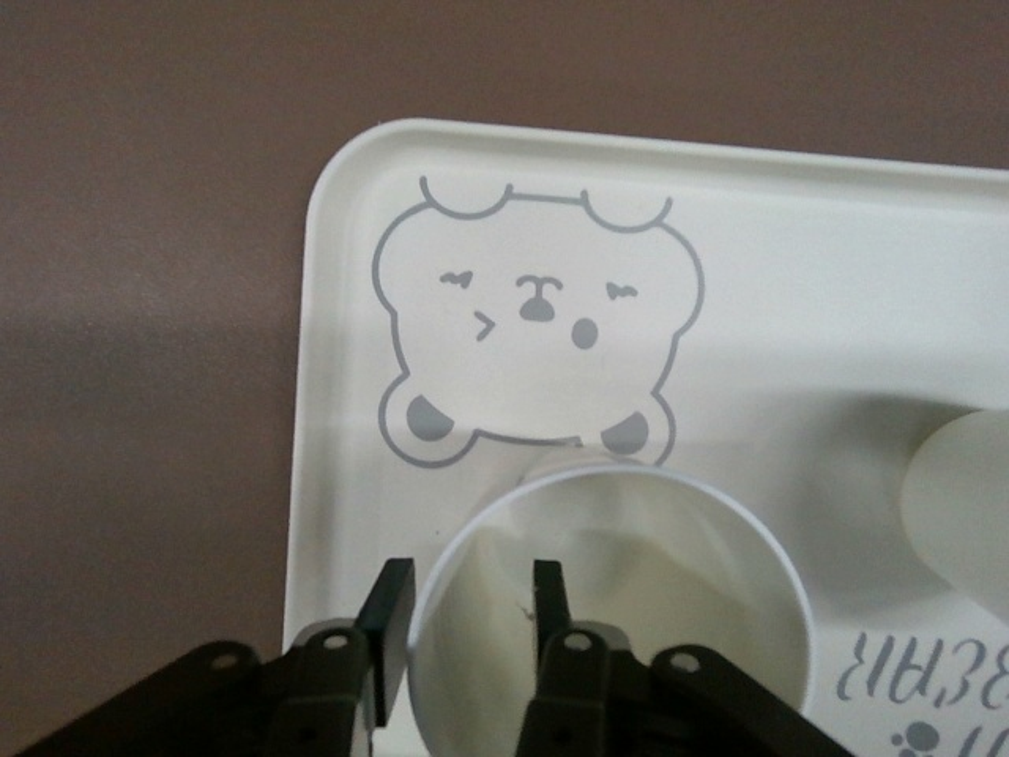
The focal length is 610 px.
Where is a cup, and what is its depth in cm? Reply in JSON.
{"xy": [670, 563], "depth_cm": 16.9}
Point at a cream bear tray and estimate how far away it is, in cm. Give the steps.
Pixel: (754, 322)
Opposite edges: (299, 407), (906, 461)
Apparent size = √((906 − 299)² + (461 − 407)²) = 609 px
Real size ≈ 19.4 cm
Depth = focal length × real size / apparent size = 610 × 19.4 / 609 = 19.4 cm
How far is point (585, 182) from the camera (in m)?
0.189
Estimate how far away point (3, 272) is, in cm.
19.3
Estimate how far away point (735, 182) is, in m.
0.190
